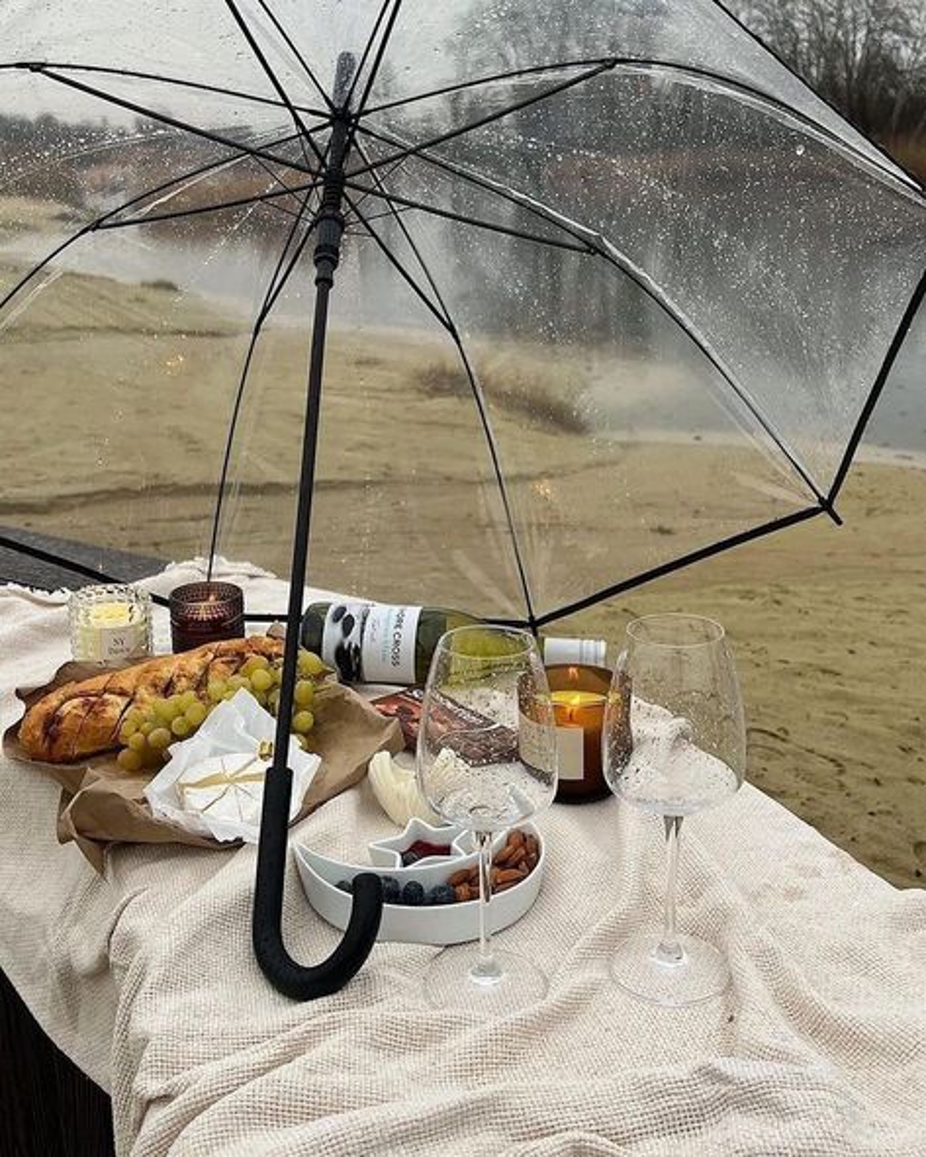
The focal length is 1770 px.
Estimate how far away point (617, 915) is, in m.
1.200
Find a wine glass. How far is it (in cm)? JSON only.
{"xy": [674, 776], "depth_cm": 113.8}
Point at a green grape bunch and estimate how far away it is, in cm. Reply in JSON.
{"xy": [198, 707], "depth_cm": 137.3}
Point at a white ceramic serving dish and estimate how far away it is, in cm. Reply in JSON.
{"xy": [429, 876], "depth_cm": 120.1}
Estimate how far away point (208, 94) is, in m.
1.443
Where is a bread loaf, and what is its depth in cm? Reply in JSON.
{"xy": [124, 690], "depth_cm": 142.2}
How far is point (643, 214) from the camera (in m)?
1.493
